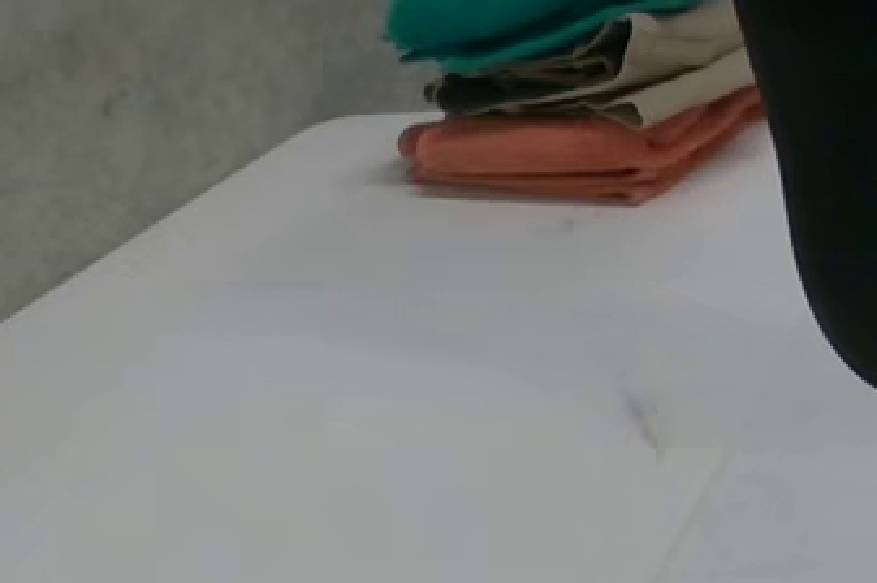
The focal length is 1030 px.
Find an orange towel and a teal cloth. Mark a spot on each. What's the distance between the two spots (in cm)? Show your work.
Orange towel: at (568, 160), depth ~ 61.8 cm
Teal cloth: at (526, 3), depth ~ 65.1 cm
Offset across the image ~ 10.4 cm
Depth offset = 65.1 - 61.8 = 3.3 cm
Total distance = sqrt(offset across the image**2 + depth offset**2) = sqrt(10.4**2 + 3.3**2) = 10.9 cm
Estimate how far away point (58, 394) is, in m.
0.61
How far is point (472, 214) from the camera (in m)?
0.67
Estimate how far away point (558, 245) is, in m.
0.59
